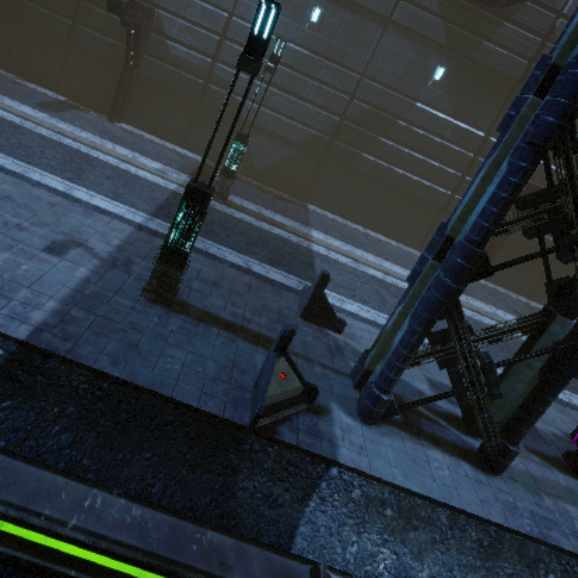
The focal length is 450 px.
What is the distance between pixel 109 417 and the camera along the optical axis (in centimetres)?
673

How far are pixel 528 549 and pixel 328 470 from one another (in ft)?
11.7

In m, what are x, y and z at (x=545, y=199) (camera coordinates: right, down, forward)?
(4.33, -1.57, 7.69)

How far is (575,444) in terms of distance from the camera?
10412 millimetres

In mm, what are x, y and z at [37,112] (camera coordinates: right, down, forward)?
(-9144, -6404, 15073)

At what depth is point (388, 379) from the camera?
814 centimetres

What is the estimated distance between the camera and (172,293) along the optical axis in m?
8.59

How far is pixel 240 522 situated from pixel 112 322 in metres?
3.67

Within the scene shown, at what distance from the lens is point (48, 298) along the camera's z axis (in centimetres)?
743

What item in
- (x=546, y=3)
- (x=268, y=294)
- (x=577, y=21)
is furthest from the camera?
(x=546, y=3)

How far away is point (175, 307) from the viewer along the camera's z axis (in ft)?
29.1

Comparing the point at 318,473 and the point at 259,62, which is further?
the point at 318,473

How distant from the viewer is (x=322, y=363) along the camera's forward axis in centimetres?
957

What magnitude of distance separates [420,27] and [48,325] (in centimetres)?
1751

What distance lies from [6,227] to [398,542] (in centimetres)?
890

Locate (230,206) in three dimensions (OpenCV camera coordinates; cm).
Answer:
(-210, -298, 1548)

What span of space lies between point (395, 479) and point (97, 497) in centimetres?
450

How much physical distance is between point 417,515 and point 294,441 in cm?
229

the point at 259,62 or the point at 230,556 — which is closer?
the point at 230,556

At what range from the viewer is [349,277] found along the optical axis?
14.5m

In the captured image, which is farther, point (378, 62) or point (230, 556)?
point (378, 62)

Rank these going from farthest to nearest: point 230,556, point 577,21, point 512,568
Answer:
point 512,568
point 577,21
point 230,556

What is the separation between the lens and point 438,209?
67.9 ft
